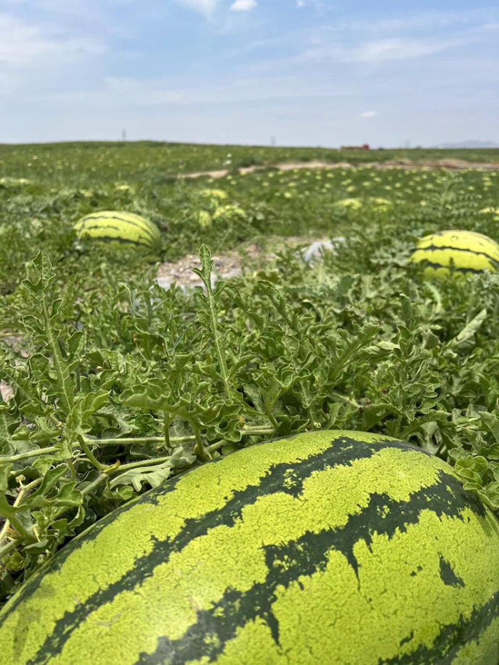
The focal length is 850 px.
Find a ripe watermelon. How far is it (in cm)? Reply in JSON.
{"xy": [119, 229], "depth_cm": 339.7}
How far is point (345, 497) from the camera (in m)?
1.707
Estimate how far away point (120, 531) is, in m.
1.676
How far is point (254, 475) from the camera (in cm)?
172.1
